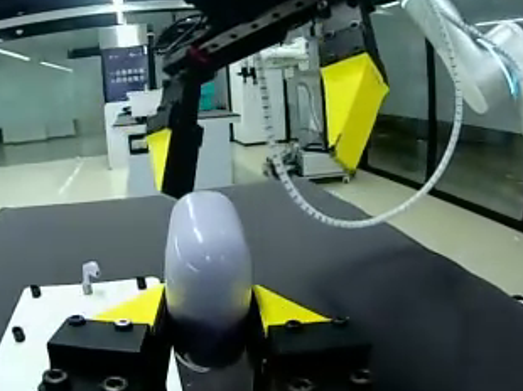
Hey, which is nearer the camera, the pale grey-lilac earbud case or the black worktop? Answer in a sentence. The nearer one is the pale grey-lilac earbud case.
